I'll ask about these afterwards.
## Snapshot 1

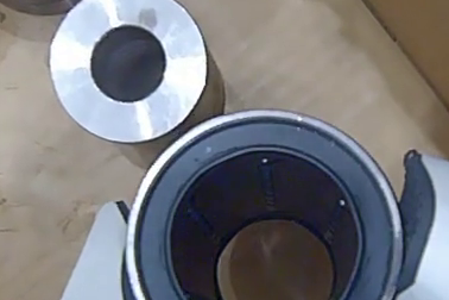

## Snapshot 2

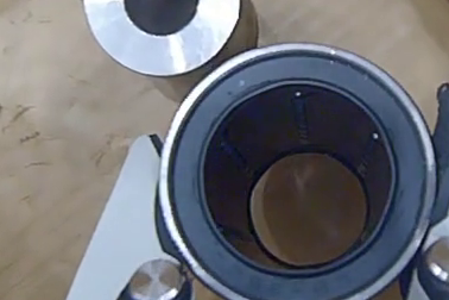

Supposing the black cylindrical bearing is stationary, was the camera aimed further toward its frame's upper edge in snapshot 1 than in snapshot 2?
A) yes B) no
A)
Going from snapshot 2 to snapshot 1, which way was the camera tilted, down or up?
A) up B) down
A)
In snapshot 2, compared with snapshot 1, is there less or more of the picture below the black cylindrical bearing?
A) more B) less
A)
